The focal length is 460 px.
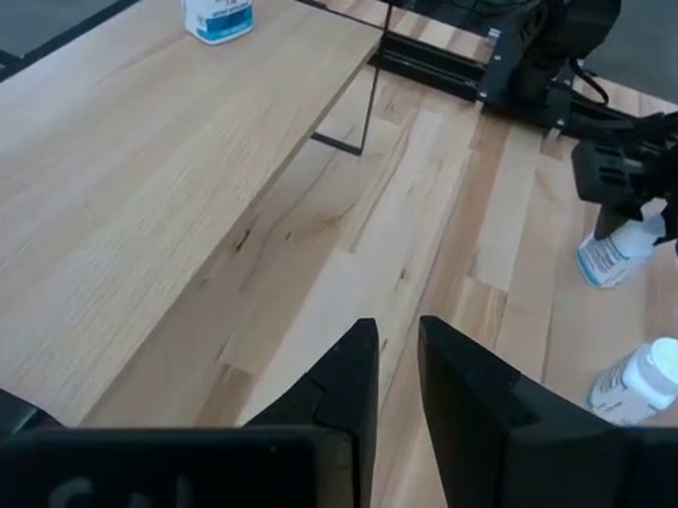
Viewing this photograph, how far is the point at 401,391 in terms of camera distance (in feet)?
1.22

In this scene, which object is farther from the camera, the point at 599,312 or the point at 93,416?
the point at 599,312

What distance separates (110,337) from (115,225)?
0.229 ft

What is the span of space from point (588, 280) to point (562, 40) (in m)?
0.28

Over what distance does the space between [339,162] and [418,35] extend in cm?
33.1

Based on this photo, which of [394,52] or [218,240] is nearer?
[218,240]

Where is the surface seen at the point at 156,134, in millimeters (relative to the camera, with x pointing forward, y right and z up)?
(303, -119, 78)

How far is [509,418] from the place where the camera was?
6.0 centimetres

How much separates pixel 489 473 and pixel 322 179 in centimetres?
45.9

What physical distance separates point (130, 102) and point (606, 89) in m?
0.70

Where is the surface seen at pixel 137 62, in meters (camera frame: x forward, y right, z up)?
(0.345, -0.150, 0.143)

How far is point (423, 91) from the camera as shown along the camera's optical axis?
63.4 cm

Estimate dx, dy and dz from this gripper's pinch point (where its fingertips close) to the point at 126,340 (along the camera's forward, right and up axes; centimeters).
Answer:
(10.9, -11.4, -2.1)

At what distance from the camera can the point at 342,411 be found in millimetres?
62

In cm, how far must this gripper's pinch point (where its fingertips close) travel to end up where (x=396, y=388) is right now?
28.0

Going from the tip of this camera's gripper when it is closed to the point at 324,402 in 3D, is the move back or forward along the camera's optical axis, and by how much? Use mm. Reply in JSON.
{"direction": "back", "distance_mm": 44}

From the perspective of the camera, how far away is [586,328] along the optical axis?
16.92 inches

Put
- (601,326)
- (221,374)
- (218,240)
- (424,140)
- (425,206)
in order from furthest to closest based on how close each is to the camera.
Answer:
(424,140) > (425,206) > (601,326) > (221,374) > (218,240)

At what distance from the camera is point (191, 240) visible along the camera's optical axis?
0.844ft

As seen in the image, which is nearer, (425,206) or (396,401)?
(396,401)

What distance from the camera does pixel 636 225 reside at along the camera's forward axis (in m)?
0.41

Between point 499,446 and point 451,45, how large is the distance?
29.87 inches

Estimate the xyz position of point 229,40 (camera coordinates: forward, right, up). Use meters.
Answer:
(0.377, -0.089, 0.175)

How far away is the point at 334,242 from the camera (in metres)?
0.46

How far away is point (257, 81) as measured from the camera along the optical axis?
1.150 ft

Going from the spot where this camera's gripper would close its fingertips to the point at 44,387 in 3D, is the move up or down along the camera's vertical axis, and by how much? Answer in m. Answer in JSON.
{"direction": "down", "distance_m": 0.038}

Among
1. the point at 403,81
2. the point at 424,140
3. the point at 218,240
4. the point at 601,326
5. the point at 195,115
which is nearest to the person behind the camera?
the point at 218,240
